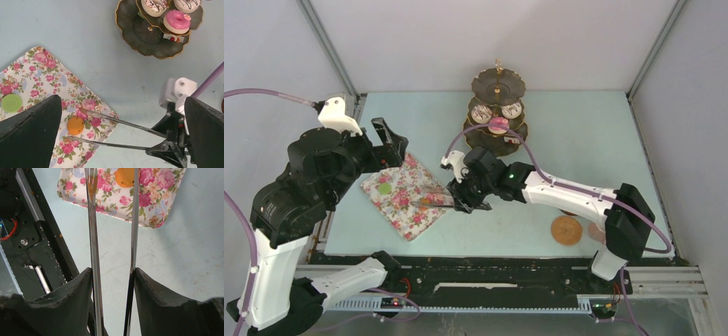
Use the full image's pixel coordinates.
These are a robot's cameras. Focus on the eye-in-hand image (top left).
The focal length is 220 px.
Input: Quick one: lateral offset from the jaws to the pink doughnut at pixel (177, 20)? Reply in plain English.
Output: Compared with the fingertips, the pink doughnut at pixel (177, 20) sits off to the side by 135 millimeters right.
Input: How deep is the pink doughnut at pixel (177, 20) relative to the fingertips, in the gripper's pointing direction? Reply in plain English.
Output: Depth-wise, along the approach, the pink doughnut at pixel (177, 20) lies in front of the fingers by 366 millimeters.
